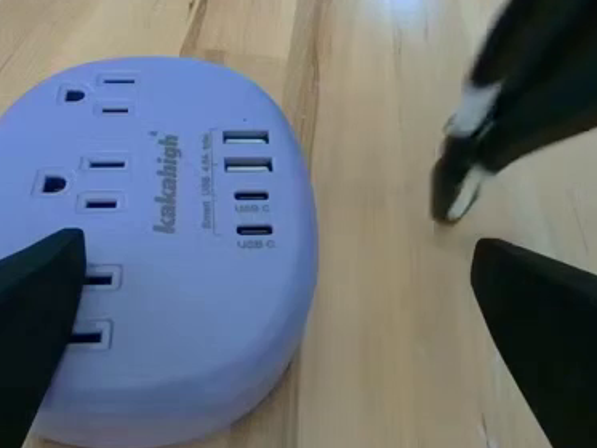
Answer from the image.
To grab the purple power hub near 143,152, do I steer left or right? Left
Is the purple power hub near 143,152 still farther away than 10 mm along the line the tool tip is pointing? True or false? True
